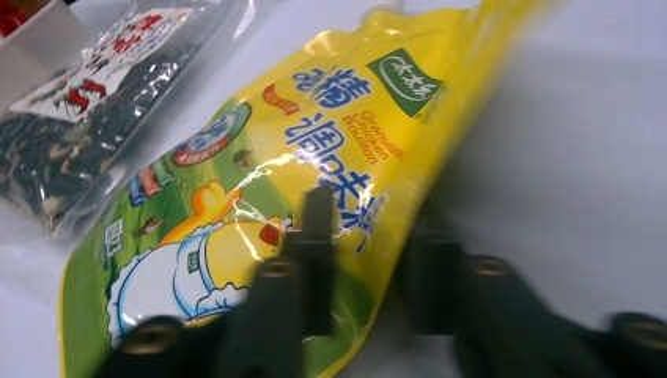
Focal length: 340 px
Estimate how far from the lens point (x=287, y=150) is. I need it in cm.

12.1 cm.

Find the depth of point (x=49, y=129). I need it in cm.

21.5 cm.

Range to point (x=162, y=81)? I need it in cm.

22.4 cm.

